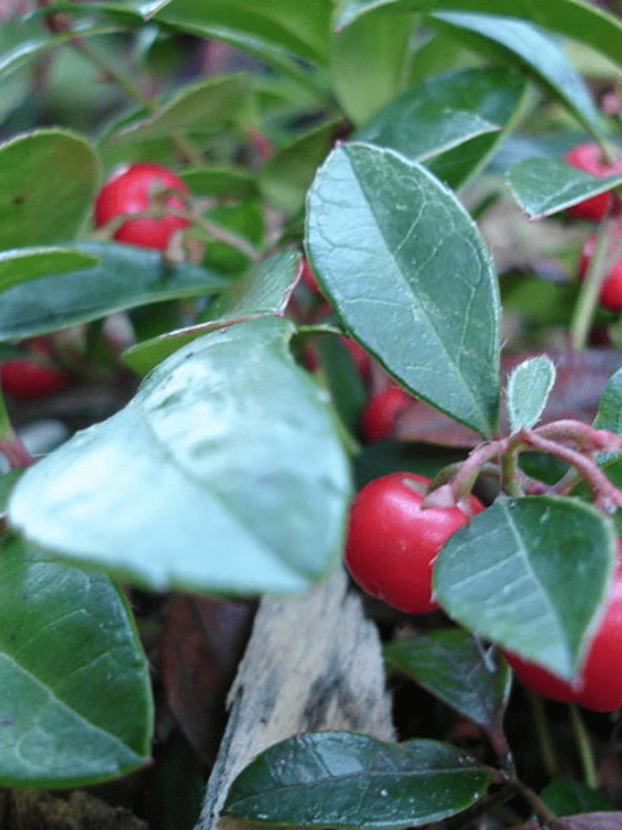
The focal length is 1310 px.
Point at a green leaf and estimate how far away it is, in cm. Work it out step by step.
Location: (203, 473)
Endpoints: (13, 524), (337, 432)
Apparent size = √((337 - 13)² + (524 - 432)²) = 337 px
True size ≈ 2.0 cm
Depth = focal length × true size / apparent size = 1310 × 2.0 / 337 = 7.8 cm
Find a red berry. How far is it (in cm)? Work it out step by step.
Location: (399, 540)
Endpoints: (394, 607), (403, 473)
Apparent size = √((403 - 394)² + (607 - 473)²) = 134 px
True size ≈ 1.0 cm
Depth = focal length × true size / apparent size = 1310 × 1.0 / 134 = 9.8 cm
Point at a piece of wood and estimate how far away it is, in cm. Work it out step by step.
Location: (300, 681)
Endpoints: (199, 827), (360, 602)
Apparent size = √((360 - 199)² + (827 - 602)²) = 277 px
True size ≈ 2.6 cm
Depth = focal length × true size / apparent size = 1310 × 2.6 / 277 = 12.3 cm
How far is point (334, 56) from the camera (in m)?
0.144
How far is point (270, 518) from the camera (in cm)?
7.3
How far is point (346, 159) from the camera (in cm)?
10.7
